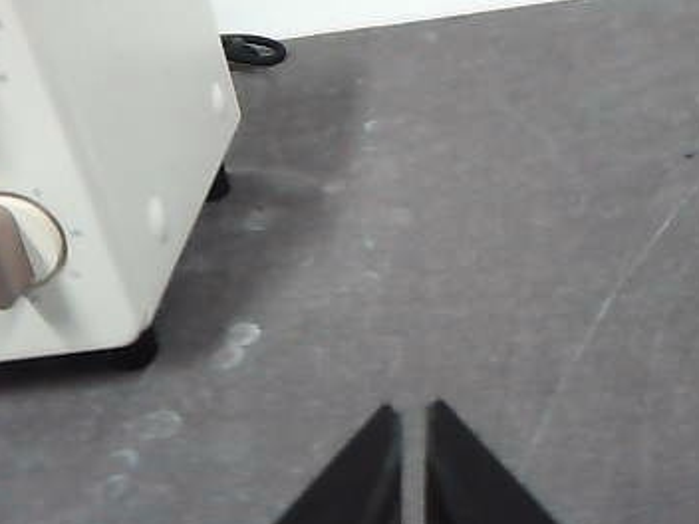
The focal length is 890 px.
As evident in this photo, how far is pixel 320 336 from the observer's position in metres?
0.371

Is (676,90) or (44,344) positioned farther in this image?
(676,90)

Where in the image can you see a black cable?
[251, 48]

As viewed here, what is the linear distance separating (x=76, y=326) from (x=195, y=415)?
55 mm

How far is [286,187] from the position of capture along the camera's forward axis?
493 mm

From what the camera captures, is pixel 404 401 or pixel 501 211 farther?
pixel 501 211

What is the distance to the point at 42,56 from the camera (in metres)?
0.286

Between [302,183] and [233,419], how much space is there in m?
0.186

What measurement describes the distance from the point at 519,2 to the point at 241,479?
49.3cm

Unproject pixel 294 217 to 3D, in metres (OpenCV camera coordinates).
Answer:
(-0.028, -0.023, 0.462)

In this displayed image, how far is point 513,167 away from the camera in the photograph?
46.3 centimetres

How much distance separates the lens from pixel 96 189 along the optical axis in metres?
0.314

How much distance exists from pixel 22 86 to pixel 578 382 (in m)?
0.211

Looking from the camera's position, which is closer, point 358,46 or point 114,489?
point 114,489

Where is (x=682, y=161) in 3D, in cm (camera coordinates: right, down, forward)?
(16.6, -5.0, 43.7)

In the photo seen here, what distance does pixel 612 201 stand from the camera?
41.7 centimetres

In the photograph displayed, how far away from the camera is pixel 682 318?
0.335 meters

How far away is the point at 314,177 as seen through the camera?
49.7cm
